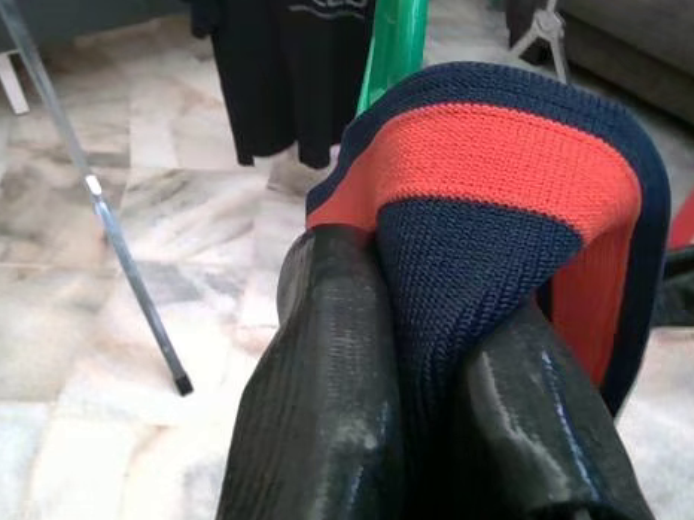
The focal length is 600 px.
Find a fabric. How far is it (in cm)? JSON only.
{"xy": [498, 181], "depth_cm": 6.8}
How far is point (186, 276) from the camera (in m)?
1.198
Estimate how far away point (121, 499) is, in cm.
87.7
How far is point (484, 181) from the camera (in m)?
0.069
